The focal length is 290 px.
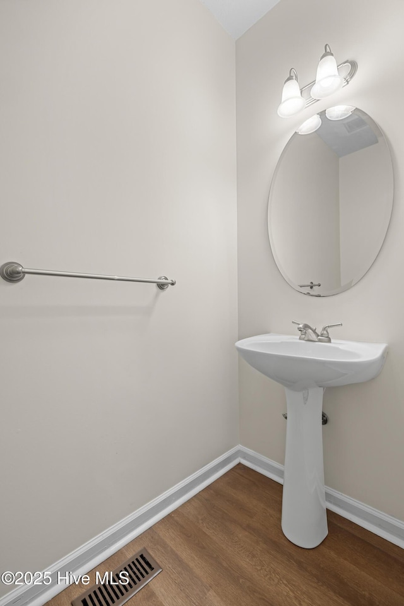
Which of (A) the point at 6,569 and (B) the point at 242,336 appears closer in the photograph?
(A) the point at 6,569

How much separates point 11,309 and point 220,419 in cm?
119

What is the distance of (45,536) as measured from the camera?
973 mm

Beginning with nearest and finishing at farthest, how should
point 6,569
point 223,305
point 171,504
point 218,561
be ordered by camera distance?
point 6,569 → point 218,561 → point 171,504 → point 223,305

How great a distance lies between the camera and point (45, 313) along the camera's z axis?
974mm

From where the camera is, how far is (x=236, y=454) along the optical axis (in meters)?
1.72

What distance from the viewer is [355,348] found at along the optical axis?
1.14 m

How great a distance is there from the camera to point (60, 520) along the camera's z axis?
39.8 inches

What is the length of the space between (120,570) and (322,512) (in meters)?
0.80

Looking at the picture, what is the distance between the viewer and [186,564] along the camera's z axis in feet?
3.54

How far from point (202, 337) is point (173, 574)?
0.94 meters

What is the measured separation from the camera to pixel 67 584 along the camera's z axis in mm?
1000

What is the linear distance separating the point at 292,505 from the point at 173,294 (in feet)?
3.34

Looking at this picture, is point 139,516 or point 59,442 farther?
point 139,516

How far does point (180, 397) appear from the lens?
1.42m

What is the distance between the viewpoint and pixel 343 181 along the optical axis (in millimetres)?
1302

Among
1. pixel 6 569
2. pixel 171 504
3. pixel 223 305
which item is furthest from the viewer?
pixel 223 305

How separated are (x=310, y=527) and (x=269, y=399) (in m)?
0.57

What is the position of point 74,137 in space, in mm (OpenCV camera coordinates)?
(-457, -590, 1041)

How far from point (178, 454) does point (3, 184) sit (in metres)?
1.30

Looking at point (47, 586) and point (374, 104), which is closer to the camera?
point (47, 586)

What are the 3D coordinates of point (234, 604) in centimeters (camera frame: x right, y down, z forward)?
(11, 98, 94)

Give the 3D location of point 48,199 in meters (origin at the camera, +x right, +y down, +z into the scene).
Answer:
(-0.52, -0.35, 0.98)
